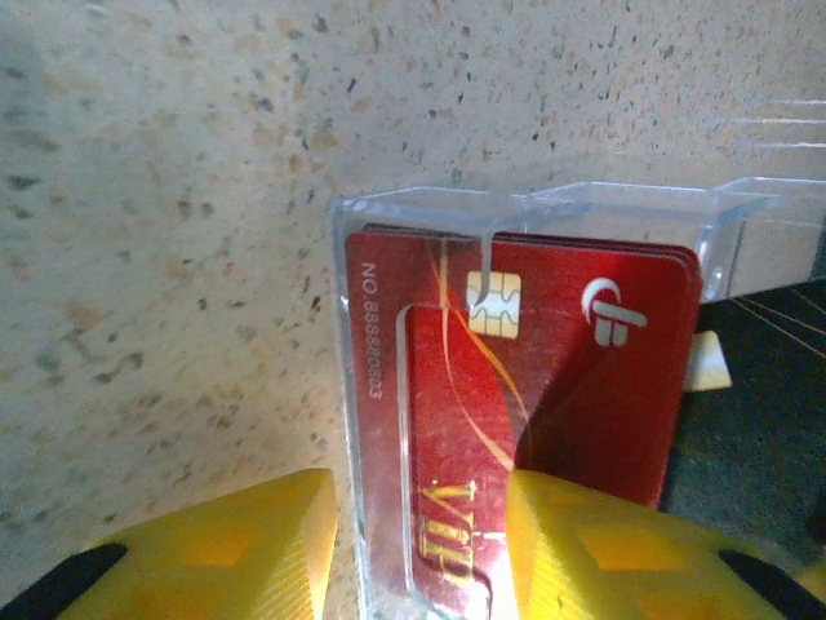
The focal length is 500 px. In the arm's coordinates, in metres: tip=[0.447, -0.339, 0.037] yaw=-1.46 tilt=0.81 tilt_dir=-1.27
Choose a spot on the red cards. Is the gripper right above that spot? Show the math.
Red cards: at (568, 373)
Going straight down, the gripper lands at: (379, 467)
Gap right in the image ≈ 0.014 m
Gap up in the image ≈ 0.026 m
Image right, in the arm's axes = (cos(yaw), sin(yaw)) = (cos(-1.46), sin(-1.46)) = (0.111, -0.994)
Image up, in the arm's axes = (-sin(yaw), cos(yaw)) = (0.994, 0.111)
Move = gap right · image right + gap up · image up = 0.014 · (0.111, -0.994) + 0.026 · (0.994, 0.111) = (0.027, -0.011) m
Target = tip + move = (0.447, -0.339) + (0.027, -0.011) = (0.474, -0.350) m
Length of the move = √(0.027² + (-0.011)²) = 0.029 m
Lined up (within 0.02 m)? 0.029 ≥ 0.02, so no
